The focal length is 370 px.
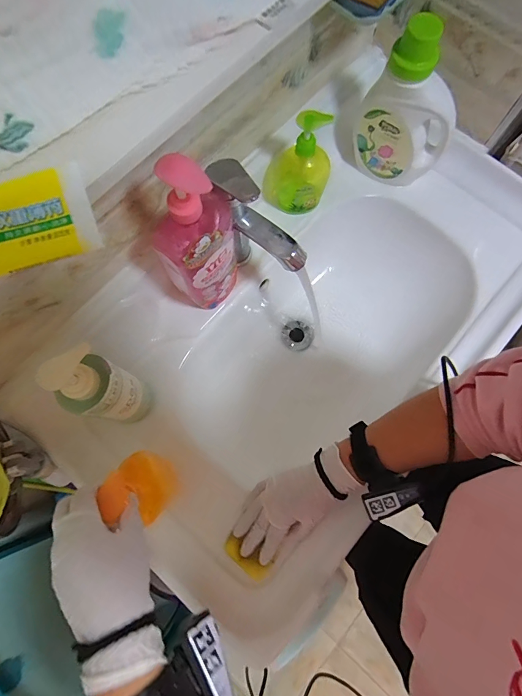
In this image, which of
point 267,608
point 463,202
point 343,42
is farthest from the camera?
point 463,202

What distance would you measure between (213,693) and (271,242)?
449 millimetres

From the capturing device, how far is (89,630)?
0.276 m

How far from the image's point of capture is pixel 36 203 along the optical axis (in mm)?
222

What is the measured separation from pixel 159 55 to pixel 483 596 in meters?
0.454

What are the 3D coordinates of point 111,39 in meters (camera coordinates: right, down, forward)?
(-0.093, -0.192, 0.232)

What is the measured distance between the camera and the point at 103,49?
0.232 m

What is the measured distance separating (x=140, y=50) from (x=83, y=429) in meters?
0.457

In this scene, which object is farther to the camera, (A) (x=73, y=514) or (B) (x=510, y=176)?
(B) (x=510, y=176)

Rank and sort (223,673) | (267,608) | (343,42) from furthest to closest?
(343,42) > (267,608) > (223,673)

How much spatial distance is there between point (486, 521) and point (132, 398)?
391 millimetres

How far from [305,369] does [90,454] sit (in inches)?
15.70

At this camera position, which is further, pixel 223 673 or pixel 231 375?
pixel 231 375

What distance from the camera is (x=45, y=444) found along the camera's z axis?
50.6 centimetres

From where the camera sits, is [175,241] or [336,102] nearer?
[175,241]

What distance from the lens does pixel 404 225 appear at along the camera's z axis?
0.636 m

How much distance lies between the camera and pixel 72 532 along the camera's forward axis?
305mm

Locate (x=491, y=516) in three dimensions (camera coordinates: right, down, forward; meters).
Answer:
(0.192, 0.141, 0.311)

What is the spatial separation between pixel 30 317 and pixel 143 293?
15.4cm

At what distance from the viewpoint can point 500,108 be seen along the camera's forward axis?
563 mm

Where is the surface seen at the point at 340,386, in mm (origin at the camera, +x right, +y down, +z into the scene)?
(157, 76, 732)

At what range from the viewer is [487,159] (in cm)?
63.0

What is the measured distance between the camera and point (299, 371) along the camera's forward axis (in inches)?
28.49
